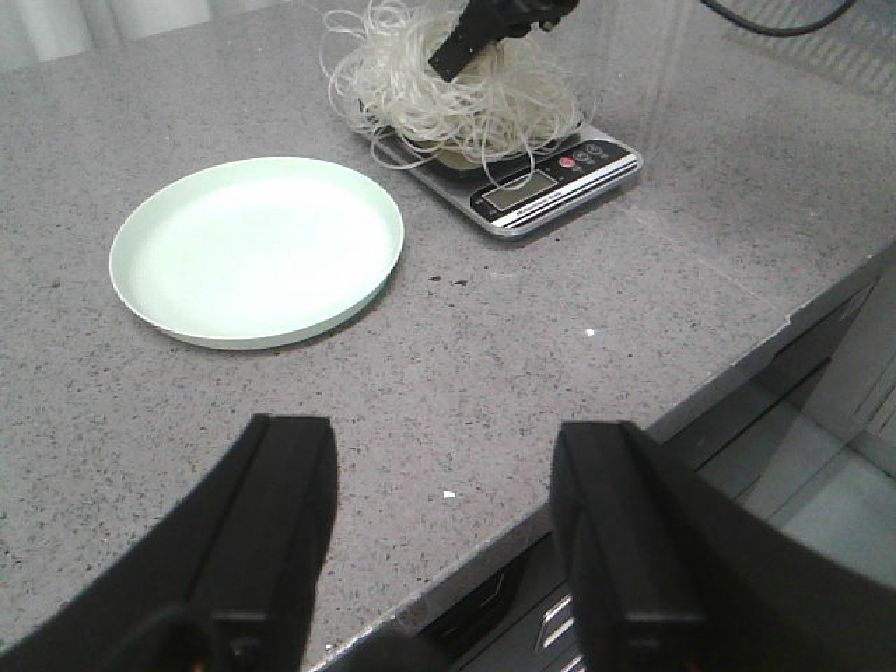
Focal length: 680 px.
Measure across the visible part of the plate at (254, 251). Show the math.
Actual size ≈ 17.8 cm
Opposite edges: (111, 278), (404, 230)
Size in pixels = √((404 - 111)² + (278 - 230)²) = 297 px
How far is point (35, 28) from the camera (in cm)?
65.4
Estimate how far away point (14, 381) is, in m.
0.381
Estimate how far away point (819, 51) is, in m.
0.695
